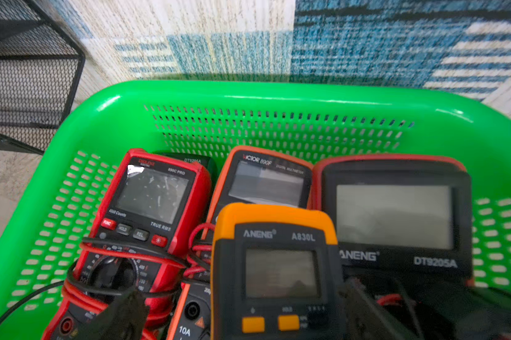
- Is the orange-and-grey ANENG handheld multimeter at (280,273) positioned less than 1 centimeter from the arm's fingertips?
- no
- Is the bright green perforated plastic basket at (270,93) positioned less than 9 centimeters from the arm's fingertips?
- no
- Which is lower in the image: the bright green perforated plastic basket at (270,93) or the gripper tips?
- the gripper tips
